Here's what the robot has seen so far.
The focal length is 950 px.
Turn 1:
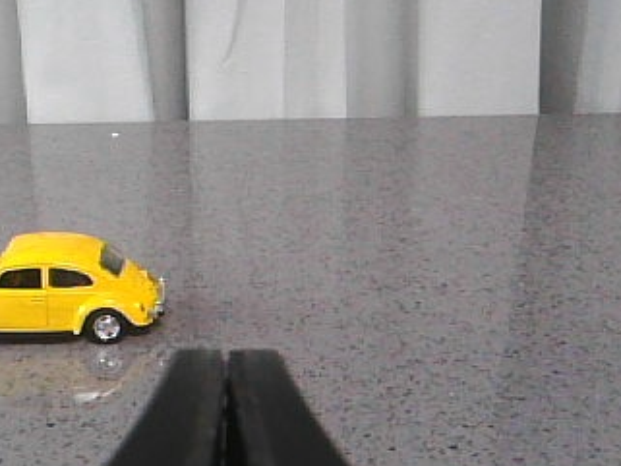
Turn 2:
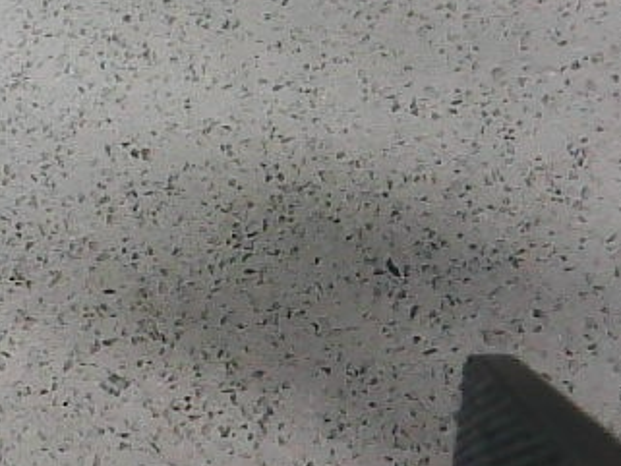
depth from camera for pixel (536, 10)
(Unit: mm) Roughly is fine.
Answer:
295 mm
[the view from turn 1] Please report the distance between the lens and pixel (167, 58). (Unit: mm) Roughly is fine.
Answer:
744 mm
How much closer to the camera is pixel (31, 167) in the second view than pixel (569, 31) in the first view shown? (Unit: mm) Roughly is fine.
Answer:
467 mm
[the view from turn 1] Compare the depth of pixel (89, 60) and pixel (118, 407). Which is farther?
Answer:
Pixel (89, 60)
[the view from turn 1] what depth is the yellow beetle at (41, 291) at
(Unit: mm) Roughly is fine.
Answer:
404 mm
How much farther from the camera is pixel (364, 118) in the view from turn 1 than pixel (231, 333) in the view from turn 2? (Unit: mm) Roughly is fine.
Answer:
486 mm
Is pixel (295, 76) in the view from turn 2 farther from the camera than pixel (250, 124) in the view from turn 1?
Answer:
No
